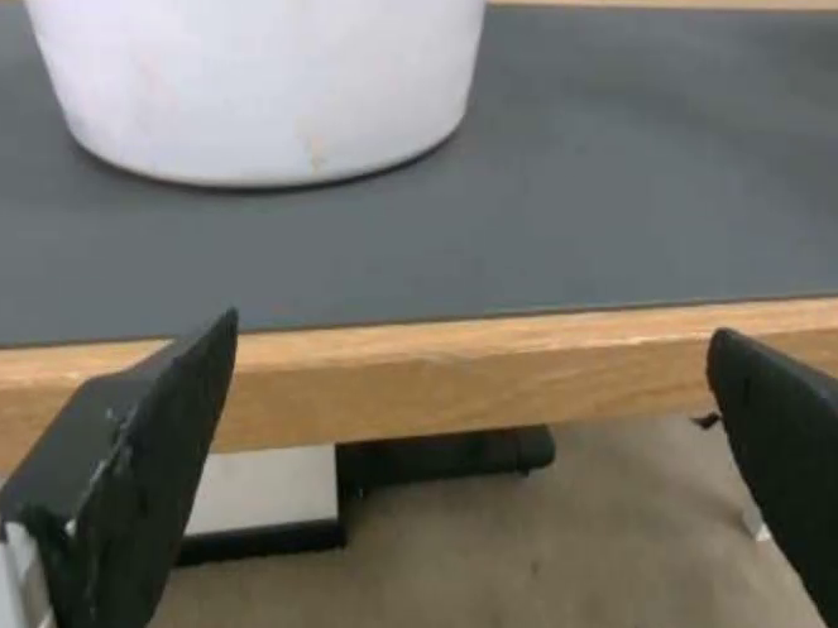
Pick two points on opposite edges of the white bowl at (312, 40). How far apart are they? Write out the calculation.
Actual span: about 18.8 cm
Opposite edges: (36, 40), (479, 40)
Span in pixels = 479 - 36 = 443 px
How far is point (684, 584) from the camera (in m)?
1.126
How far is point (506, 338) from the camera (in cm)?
19.2
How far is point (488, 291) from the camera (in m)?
0.208
